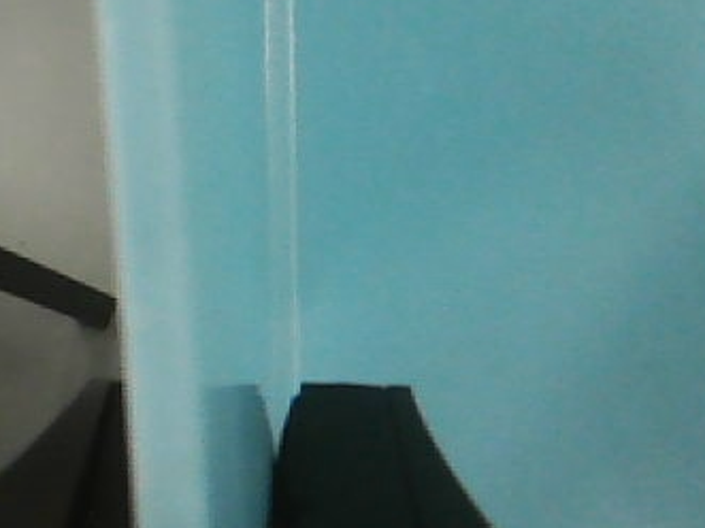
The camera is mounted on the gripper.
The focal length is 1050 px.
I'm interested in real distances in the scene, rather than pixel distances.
measured distance the spot at pixel (177, 133) to the spot at pixel (177, 456) = 28 millimeters
depth at the spot at pixel (205, 179) = 100 millimeters
viewer distance to the spot at pixel (177, 133) = 87 millimeters
measured depth of the spot at pixel (177, 456) = 75 millimeters
closest between the spot at pixel (3, 28) and the spot at pixel (141, 43) = The spot at pixel (141, 43)
range to the spot at pixel (156, 173) = 83 millimeters
